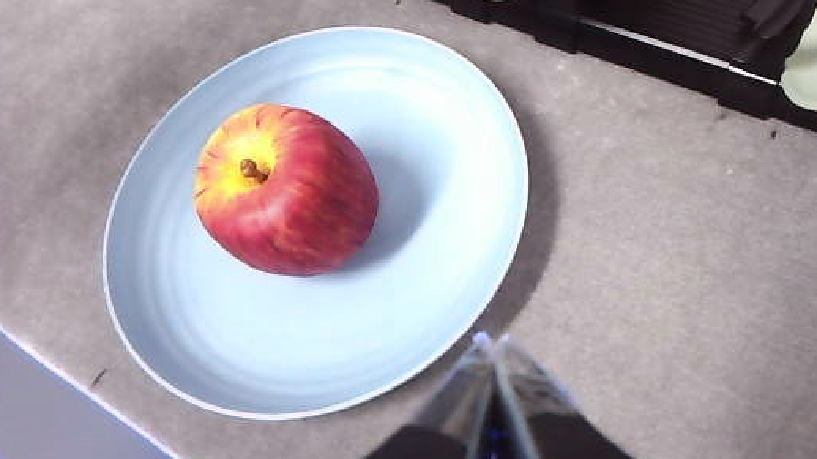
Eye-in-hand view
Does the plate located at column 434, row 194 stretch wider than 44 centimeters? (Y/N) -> N
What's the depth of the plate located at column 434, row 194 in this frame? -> about 34.0 centimeters
